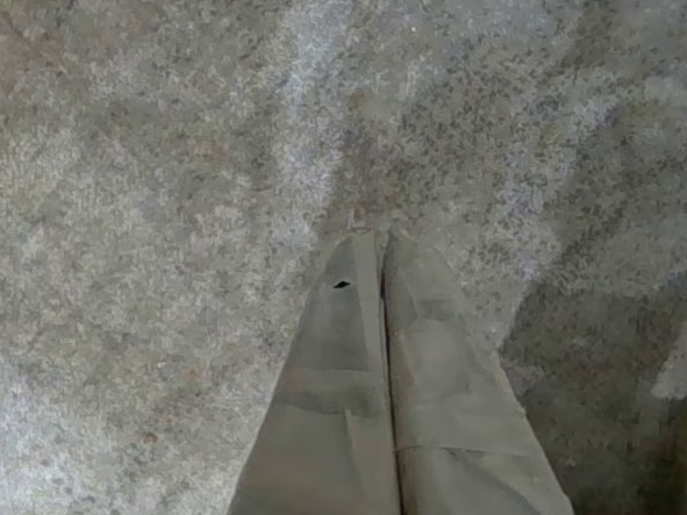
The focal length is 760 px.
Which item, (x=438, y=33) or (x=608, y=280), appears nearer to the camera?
(x=438, y=33)

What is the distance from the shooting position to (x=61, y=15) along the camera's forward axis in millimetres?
440

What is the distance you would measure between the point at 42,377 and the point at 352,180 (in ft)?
0.794

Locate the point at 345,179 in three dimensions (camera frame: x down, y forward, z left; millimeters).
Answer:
(-47, 466, 0)

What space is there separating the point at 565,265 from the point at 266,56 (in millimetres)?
225

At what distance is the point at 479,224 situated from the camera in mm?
474

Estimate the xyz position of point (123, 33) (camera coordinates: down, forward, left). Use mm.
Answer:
(-132, 444, 131)

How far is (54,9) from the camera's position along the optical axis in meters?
0.439

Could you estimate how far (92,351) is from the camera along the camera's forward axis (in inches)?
19.02

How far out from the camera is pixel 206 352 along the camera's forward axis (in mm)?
485

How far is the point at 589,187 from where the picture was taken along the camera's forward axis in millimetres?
471

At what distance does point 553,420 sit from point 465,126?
0.204 meters

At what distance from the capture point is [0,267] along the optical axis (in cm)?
47.0

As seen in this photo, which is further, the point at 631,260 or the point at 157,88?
the point at 631,260

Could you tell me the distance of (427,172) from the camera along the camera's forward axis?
46.7 centimetres

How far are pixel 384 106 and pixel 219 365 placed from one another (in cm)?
19.5

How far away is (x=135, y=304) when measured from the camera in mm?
477

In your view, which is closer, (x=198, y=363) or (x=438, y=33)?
(x=438, y=33)

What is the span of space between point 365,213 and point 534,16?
0.150 m

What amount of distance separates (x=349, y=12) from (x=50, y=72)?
182 mm

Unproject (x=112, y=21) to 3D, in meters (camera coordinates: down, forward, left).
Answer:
(-0.139, 0.442, 0.137)
